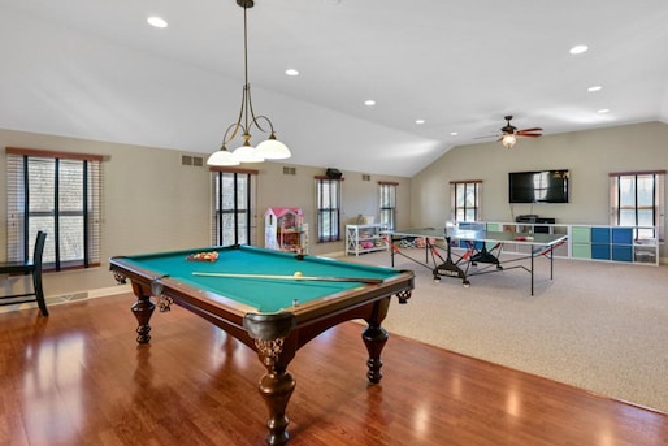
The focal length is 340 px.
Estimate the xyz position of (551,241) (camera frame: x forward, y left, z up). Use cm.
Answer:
(510, -329, -26)

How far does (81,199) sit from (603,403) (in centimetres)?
615

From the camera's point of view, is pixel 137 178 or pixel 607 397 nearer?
pixel 607 397

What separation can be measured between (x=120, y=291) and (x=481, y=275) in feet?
19.6

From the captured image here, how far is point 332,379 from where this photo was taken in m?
2.76

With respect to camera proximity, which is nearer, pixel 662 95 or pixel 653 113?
pixel 662 95

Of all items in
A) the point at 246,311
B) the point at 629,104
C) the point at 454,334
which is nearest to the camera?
the point at 246,311

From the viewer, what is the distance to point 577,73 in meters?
4.14

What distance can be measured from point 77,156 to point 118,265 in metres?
2.62

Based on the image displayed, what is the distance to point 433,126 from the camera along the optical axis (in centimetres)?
742

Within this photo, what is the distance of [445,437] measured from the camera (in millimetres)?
2064

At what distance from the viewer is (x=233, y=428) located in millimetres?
2204

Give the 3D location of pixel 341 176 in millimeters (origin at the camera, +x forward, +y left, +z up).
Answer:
(8578, -195, 1202)

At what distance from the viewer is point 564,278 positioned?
233 inches

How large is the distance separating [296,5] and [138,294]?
117 inches

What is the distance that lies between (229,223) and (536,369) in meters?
5.38

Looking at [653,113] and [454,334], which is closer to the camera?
[454,334]

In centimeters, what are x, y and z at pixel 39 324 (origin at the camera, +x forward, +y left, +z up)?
(406, 327, -111)

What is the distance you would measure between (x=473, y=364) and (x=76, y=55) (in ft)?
16.4

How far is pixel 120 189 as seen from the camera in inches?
207

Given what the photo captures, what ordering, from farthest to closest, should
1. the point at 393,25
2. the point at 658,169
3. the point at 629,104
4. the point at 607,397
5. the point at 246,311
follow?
the point at 658,169
the point at 629,104
the point at 393,25
the point at 607,397
the point at 246,311

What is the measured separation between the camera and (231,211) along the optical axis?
21.8ft

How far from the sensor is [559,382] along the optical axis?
2635 mm
